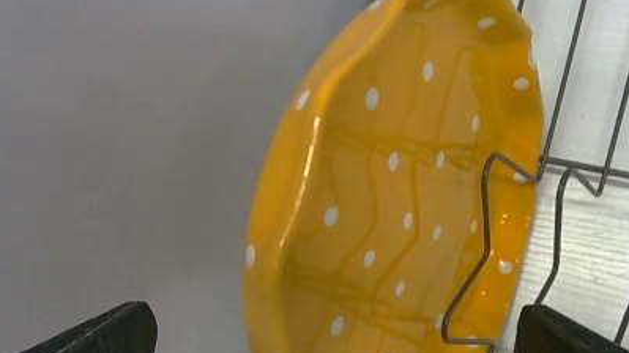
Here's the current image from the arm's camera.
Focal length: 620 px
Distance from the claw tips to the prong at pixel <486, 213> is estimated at 13.9 centimetres.
